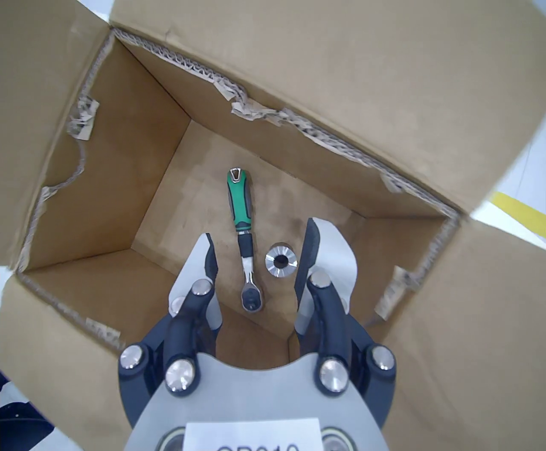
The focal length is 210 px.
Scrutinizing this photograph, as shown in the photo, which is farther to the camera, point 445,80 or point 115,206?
point 115,206

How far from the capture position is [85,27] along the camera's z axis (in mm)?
136

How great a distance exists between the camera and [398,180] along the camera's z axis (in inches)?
5.35

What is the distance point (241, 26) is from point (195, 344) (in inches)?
7.03

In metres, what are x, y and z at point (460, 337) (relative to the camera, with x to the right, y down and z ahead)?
(0.146, 0.081, 0.139)

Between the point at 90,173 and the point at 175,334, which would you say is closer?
the point at 175,334

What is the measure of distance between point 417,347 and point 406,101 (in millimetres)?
171

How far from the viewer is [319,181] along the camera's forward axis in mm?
245

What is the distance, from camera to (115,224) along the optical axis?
269 millimetres

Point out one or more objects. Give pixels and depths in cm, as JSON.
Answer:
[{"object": "green handle", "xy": [240, 206], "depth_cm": 28.4}, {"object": "short shiny metal socket", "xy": [280, 260], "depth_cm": 29.7}]

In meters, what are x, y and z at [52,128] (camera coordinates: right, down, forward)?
(-0.168, -0.078, 0.155)

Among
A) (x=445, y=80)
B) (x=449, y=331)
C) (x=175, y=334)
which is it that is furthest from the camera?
(x=449, y=331)

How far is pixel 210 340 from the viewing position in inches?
3.11

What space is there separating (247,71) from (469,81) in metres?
0.137

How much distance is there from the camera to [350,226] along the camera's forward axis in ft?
0.964

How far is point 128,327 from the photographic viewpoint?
7.89 inches

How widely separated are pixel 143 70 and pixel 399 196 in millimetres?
257

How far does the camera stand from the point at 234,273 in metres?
0.311
